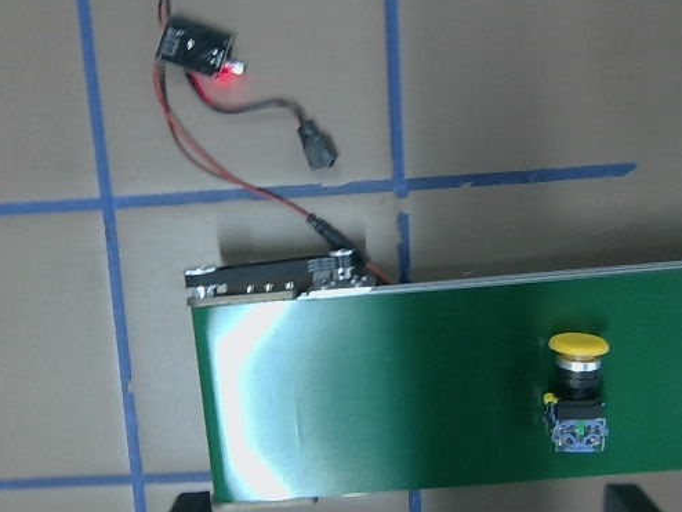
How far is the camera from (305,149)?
0.50 metres

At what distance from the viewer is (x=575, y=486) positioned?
53.6 centimetres

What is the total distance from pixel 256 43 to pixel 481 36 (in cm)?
17.4

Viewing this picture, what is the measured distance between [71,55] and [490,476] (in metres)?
0.46

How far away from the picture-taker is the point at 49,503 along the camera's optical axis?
1.854 ft

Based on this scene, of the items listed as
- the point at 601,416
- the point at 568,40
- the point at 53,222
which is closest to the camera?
the point at 601,416

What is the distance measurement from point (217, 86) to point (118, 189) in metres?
0.12

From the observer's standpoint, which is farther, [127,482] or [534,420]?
[127,482]

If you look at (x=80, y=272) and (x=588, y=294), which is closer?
(x=588, y=294)

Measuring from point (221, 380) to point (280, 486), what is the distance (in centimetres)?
9.1

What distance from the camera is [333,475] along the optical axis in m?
0.47

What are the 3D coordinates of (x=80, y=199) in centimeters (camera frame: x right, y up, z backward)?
(-21.3, 4.6, -52.9)

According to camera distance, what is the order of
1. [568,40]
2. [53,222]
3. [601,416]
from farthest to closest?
[53,222] > [568,40] > [601,416]

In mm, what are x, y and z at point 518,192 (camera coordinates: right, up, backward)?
(141, 51, -509)

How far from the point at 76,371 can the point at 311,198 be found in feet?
0.82

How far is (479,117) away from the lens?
0.50 metres

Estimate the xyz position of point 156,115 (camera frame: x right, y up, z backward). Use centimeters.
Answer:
(-14.7, 11.2, -51.7)

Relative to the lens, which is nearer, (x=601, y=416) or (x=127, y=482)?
(x=601, y=416)

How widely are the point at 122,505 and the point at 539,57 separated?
513 mm

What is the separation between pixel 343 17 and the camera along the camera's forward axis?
1.638ft

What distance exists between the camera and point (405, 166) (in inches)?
20.11

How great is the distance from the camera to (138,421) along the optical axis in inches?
21.69

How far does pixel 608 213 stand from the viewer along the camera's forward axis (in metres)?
0.51
